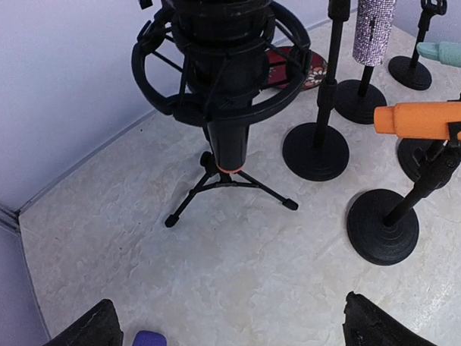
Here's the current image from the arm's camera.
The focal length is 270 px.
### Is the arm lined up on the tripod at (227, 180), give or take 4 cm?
No

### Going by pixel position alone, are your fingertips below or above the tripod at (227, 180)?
Below

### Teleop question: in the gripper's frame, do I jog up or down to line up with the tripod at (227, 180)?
Down

